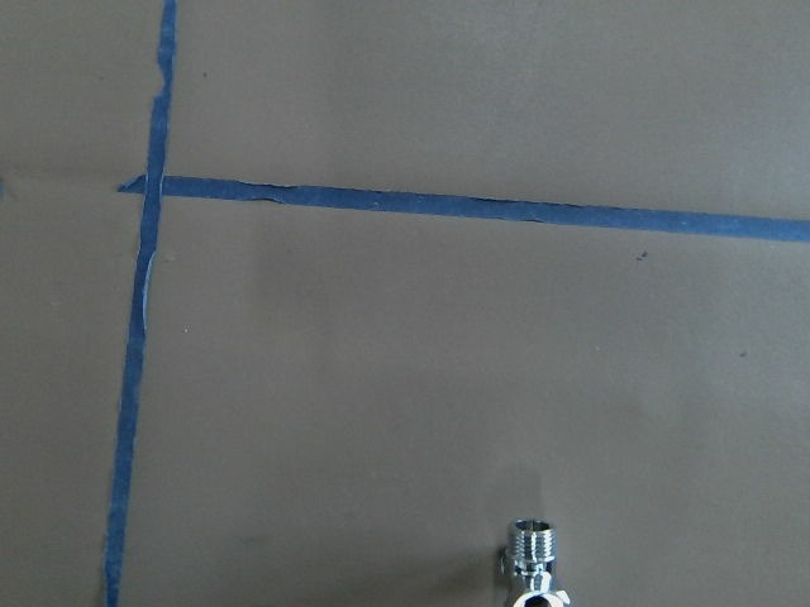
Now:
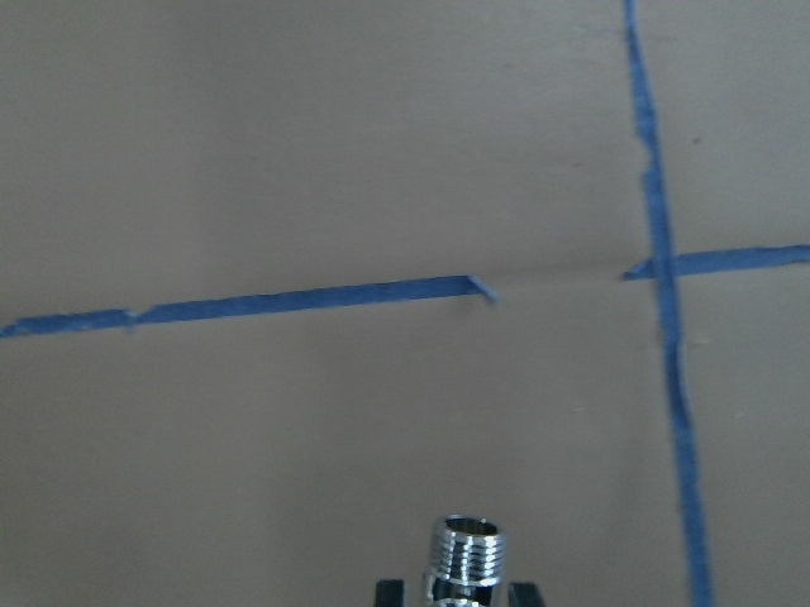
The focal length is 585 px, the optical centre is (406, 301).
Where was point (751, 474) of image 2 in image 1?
[185, 386]
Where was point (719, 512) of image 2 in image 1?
[151, 416]
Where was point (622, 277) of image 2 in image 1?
[116, 188]
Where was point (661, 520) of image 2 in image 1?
[101, 415]
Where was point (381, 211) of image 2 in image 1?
out of view
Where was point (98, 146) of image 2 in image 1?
out of view
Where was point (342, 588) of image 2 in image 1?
out of view
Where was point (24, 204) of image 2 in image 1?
out of view
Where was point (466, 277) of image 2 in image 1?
out of view
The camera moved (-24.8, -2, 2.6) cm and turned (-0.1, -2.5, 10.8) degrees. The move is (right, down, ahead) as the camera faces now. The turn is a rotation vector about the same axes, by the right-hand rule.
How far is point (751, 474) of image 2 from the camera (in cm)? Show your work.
Same point in image 1: (185, 386)
Lens distortion: small
Corrected for the turn = (185, 386) rotated by (0.1, 2.5, -10.8) degrees = (233, 421)
Disparity in x = 233 - 751 = -518 px
Pixels from centre = 233 - 406 = -173 px
Depth = (focal length * move right - pixels from centre * move ahead) / disparity = (585 * (-24.8) - (-173) * 2.6) / (-518) = (-14508 - (-449.8)) / (-518) = -14058.2 / (-518) = 27.1 cm
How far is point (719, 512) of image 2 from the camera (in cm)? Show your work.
Same point in image 1: (151, 416)
Lens distortion: small
Corrected for the turn = (151, 416) rotated by (0.1, 2.5, -10.8) degrees = (206, 456)
Disparity in x = 206 - 719 = -513 px
Pixels from centre = 206 - 406 = -200 px
Depth = (focal length * move right - pixels from centre * move ahead) / disparity = (585 * (-24.8) - (-200) * 2.6) / (-513) = (-14508 - (-520)) / (-513) = -13988 / (-513) = 27.3 cm
